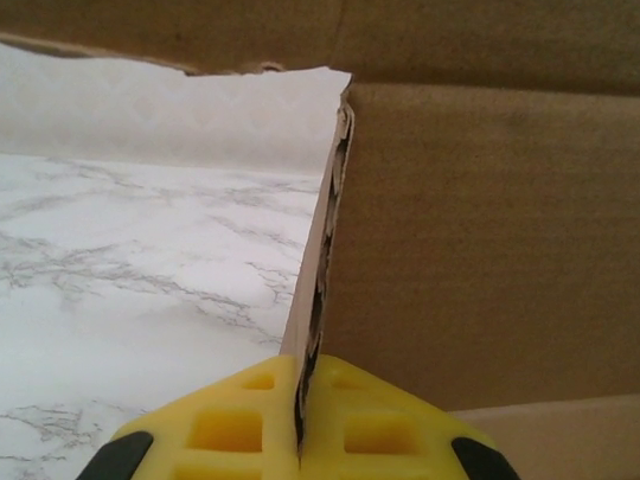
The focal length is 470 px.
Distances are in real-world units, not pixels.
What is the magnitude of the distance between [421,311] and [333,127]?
453 mm

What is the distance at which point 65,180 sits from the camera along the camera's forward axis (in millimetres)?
446

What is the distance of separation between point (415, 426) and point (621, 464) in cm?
19.7

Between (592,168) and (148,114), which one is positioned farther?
(148,114)

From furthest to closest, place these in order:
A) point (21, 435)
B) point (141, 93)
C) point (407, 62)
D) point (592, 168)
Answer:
point (141, 93) → point (21, 435) → point (592, 168) → point (407, 62)

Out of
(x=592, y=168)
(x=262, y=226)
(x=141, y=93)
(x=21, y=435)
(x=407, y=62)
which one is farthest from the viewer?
(x=141, y=93)

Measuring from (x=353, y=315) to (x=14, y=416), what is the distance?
210 millimetres

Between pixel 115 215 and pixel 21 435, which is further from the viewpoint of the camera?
pixel 115 215

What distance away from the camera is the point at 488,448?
62 mm

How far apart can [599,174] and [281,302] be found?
0.26 meters

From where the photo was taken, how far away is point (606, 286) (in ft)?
0.39

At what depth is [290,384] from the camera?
0.08 m

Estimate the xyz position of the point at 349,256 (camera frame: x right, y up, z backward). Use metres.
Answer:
(0.005, -0.003, -0.089)

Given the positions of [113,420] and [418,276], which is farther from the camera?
[113,420]

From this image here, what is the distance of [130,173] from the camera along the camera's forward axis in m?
0.48

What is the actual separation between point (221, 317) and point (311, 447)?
9.91 inches

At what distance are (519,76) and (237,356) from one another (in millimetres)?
239

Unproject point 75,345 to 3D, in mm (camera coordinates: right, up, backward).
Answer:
(-144, -62, -265)

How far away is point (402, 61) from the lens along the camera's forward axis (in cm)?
6.6

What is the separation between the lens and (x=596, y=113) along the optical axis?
0.261 feet

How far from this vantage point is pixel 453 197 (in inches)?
3.36

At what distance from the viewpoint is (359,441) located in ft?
0.23

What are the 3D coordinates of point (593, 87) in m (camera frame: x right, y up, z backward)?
(0.044, 0.025, -0.077)
